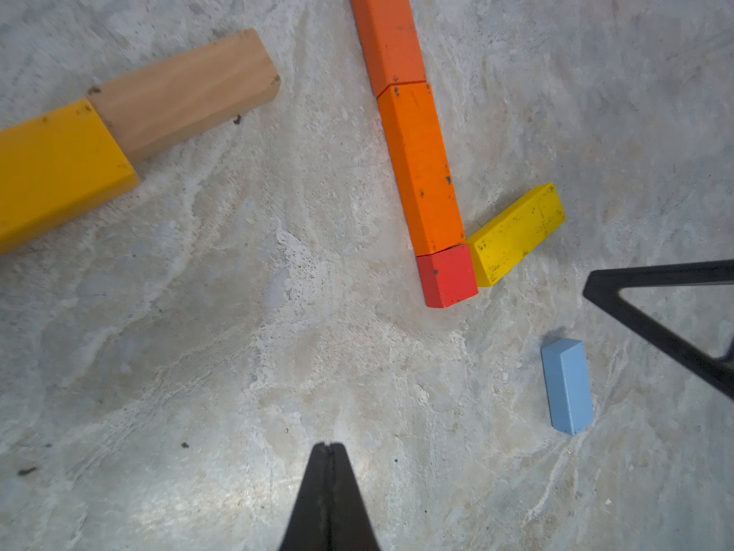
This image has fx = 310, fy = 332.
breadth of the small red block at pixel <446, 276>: 3 centimeters
